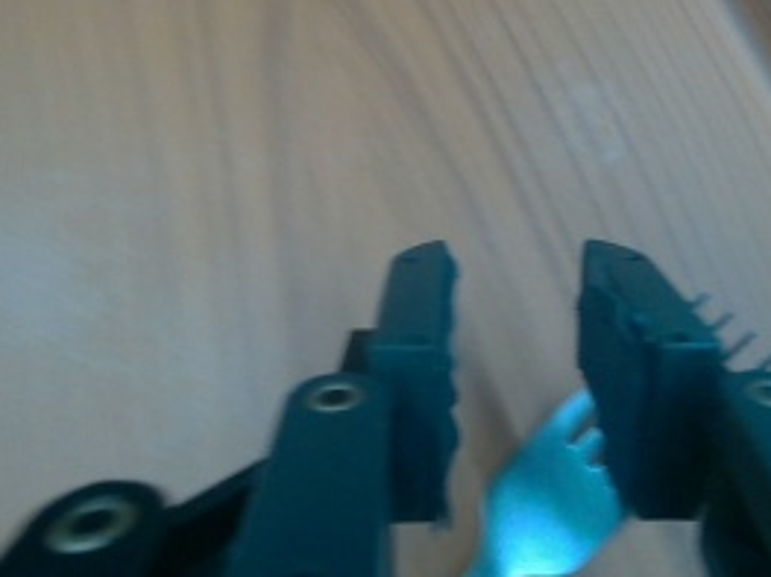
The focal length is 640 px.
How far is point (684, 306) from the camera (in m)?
0.08
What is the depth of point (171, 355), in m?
0.14
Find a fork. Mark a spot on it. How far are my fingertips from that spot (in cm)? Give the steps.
Where the fingertips would meet: at (509, 291), depth ~ 11.2 cm
Fork: at (552, 502), depth ~ 11.8 cm
Ahead = object depth - fingertip depth = 11.8 - 11.2 = 0.6 cm
Right of the fingertips ~ 0.8 cm
Down from the fingertips ~ 3.9 cm
Straight-line distance = sqrt(ahead**2 + right**2 + down**2) = sqrt(0.6**2 + 0.8**2 + 3.9**2) = 4.0 cm
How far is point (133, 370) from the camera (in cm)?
13.6
